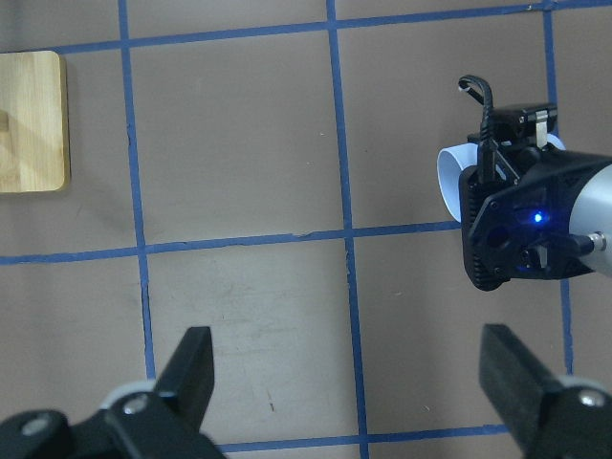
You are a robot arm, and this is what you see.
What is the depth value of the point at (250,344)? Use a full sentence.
The distance between the lens and the point at (250,344) is 512 mm.
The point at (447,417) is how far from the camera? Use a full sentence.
From where the picture was taken, the point at (447,417) is about 508 mm away.
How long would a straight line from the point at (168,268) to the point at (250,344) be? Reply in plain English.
Straight-line distance, the point at (168,268) to the point at (250,344): 128 mm.
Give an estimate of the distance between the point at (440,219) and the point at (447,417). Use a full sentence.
The straight-line distance between the point at (440,219) and the point at (447,417) is 226 mm.
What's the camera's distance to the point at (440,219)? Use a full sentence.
The estimated depth of the point at (440,219) from the camera is 505 mm.
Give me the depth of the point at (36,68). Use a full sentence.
From the viewpoint of this photo, the point at (36,68) is 503 mm away.
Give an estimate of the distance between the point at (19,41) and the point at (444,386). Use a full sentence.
The estimated distance from the point at (444,386) to the point at (19,41) is 626 mm.
